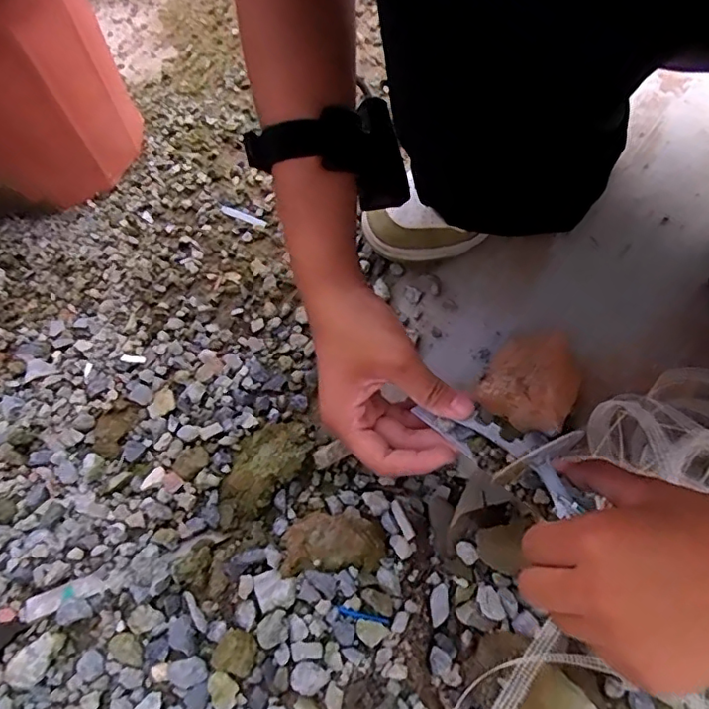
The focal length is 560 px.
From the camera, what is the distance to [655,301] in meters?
0.493

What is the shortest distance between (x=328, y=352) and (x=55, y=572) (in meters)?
0.261

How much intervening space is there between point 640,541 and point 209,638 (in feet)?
0.903

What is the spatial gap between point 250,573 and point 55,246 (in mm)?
382

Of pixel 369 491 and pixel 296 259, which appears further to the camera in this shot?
pixel 369 491

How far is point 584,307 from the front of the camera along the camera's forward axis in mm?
497

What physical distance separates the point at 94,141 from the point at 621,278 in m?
0.514

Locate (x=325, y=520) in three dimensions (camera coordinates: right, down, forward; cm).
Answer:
(-2.1, 11.9, 40.5)

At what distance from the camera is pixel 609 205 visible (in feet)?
1.776

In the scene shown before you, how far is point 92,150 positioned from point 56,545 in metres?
0.369

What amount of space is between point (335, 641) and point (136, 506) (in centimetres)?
18.2

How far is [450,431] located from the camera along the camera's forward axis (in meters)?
0.348

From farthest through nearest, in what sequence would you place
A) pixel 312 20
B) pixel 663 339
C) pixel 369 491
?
pixel 663 339
pixel 369 491
pixel 312 20

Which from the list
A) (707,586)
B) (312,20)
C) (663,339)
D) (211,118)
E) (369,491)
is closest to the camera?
(707,586)

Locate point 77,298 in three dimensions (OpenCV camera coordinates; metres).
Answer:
(-0.263, -0.053, 0.535)

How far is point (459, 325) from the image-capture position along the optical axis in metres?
0.502

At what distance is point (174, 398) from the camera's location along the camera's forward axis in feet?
1.578

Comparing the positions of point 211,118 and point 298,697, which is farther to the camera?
point 211,118

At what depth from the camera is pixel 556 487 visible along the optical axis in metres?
0.284

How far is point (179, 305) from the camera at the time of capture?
527 millimetres

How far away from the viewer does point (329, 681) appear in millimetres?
350

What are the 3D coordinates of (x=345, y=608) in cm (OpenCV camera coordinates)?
(-0.6, 16.6, 36.8)

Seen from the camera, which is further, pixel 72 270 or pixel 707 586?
pixel 72 270
